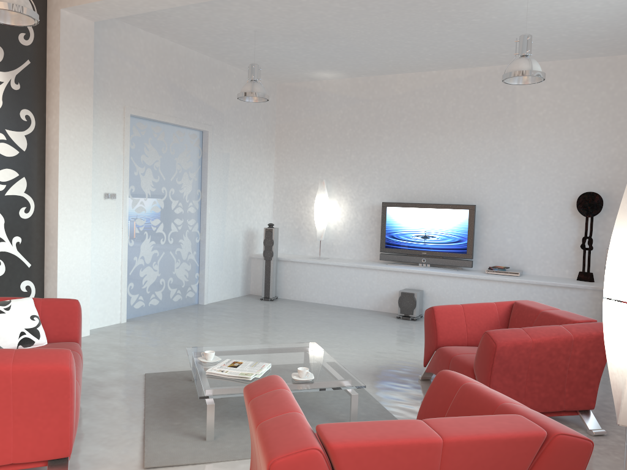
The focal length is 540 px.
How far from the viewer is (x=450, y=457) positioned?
179cm

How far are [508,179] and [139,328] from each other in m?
5.18

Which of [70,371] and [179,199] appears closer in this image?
[70,371]

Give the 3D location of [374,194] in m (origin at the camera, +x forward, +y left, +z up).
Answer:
(8.41, -0.94, 0.62)

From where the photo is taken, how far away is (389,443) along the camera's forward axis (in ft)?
5.70

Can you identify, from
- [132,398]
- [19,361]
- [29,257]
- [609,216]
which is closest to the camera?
[19,361]

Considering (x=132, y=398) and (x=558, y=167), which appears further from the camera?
(x=558, y=167)

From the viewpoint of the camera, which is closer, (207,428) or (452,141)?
(207,428)

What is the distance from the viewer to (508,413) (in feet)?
6.94

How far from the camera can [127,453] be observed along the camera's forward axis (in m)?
3.16

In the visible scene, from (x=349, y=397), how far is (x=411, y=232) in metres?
4.09

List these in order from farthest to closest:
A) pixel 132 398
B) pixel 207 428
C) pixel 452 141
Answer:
pixel 452 141 > pixel 132 398 > pixel 207 428

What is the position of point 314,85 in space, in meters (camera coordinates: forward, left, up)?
(8.83, -0.01, 2.44)

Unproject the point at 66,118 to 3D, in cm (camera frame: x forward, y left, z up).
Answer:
(542, 247, 116)

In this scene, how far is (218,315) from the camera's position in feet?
23.2

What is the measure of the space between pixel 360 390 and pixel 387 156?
15.4 feet

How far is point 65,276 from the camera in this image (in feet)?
18.1

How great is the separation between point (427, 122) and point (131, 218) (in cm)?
437

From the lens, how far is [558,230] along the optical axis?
23.6 ft

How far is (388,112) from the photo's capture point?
8256mm

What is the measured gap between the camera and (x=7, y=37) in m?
5.04

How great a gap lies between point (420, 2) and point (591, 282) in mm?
4024

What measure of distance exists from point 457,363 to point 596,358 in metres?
0.93
